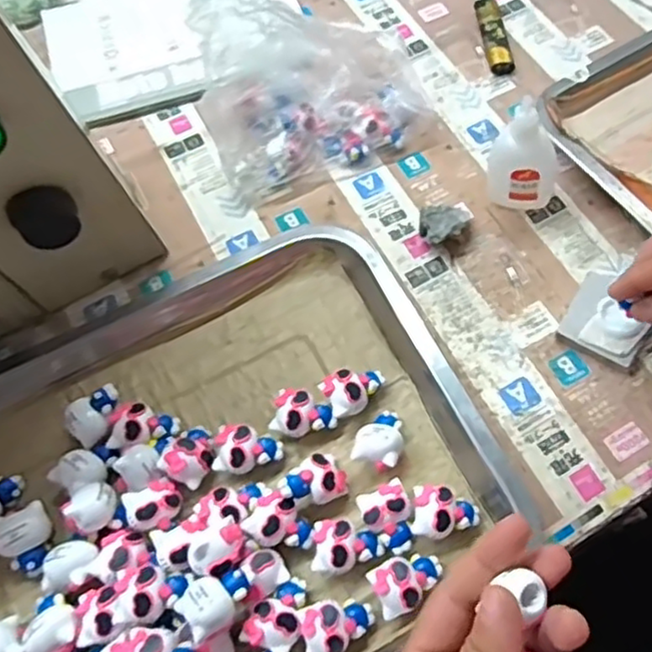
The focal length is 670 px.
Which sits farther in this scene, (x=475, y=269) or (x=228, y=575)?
(x=475, y=269)

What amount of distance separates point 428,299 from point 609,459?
150 millimetres

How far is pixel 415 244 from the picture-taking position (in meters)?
0.45

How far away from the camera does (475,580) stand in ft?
0.88

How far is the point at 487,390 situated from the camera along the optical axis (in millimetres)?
389

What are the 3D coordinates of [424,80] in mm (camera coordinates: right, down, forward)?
(81, -192, 515)

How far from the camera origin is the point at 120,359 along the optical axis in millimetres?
444

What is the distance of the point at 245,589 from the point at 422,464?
108 mm

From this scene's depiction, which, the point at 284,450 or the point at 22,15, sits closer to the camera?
the point at 284,450

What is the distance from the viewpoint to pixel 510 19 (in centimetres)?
53.2

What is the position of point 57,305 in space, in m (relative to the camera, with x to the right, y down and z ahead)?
(-0.158, -0.014, 0.470)

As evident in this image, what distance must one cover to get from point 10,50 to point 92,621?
0.27 m

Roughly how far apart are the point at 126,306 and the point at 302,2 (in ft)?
0.98

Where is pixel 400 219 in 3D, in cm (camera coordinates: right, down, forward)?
(5.5, -7.3, 45.9)

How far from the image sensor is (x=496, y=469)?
347mm

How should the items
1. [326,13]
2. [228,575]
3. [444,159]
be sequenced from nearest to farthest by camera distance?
[228,575] → [444,159] → [326,13]

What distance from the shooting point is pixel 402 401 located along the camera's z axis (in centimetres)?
39.3

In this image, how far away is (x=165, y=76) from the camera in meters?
0.55

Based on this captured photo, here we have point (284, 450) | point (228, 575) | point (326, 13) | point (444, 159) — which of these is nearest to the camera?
point (228, 575)

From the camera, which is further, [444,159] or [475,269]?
[444,159]

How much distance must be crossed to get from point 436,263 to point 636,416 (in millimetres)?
162

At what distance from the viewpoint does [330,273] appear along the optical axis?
441 mm

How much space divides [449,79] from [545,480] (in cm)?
32.2
